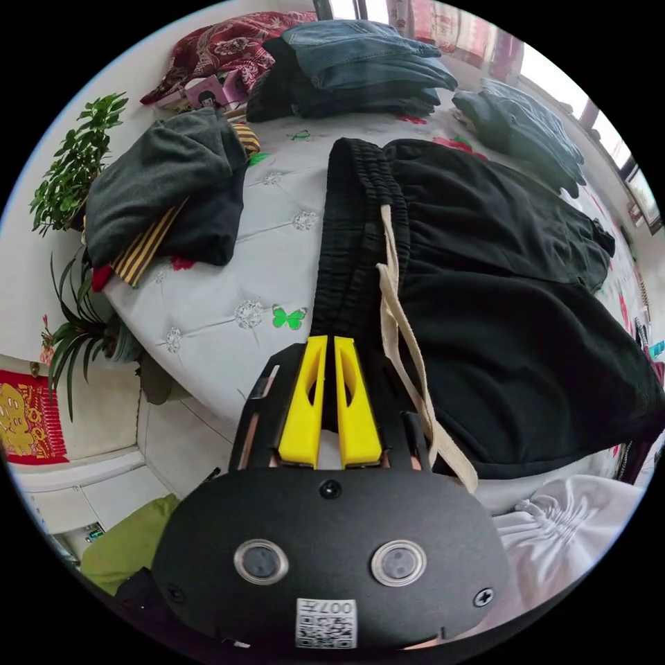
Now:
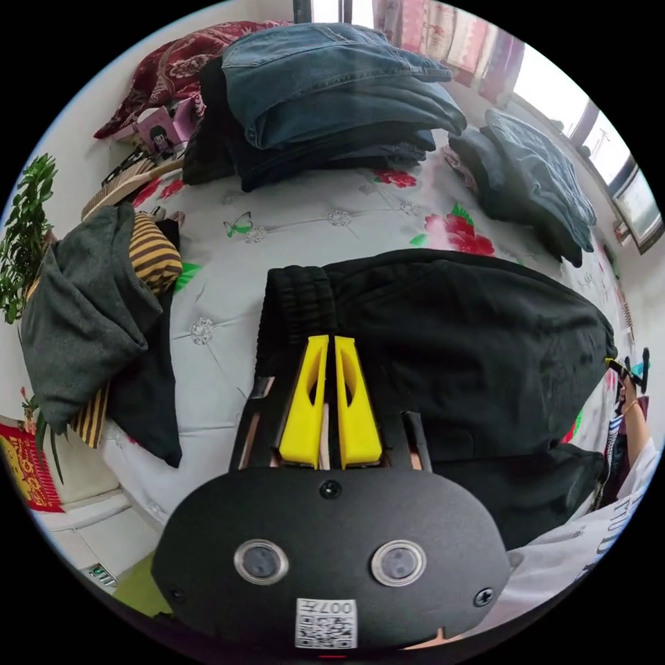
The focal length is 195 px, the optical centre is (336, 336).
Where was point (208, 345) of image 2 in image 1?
[276, 183]
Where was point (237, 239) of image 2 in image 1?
[299, 141]
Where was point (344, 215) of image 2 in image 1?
[375, 132]
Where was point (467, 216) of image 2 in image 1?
[467, 142]
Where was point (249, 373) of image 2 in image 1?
[309, 192]
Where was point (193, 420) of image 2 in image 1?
[253, 227]
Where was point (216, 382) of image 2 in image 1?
[281, 200]
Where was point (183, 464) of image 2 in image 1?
[228, 265]
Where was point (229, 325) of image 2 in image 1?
[295, 173]
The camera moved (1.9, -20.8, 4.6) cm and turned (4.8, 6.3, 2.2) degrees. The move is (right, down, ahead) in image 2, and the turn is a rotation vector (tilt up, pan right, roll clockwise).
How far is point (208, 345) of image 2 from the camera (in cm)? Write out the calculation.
Match in image 1: (276, 183)
Lens distortion: too large to triangulate
Depth ≈ 18.5 cm
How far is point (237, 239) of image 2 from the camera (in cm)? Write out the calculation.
Match in image 1: (299, 141)
Lens distortion: too large to triangulate
Depth ≈ 21.7 cm
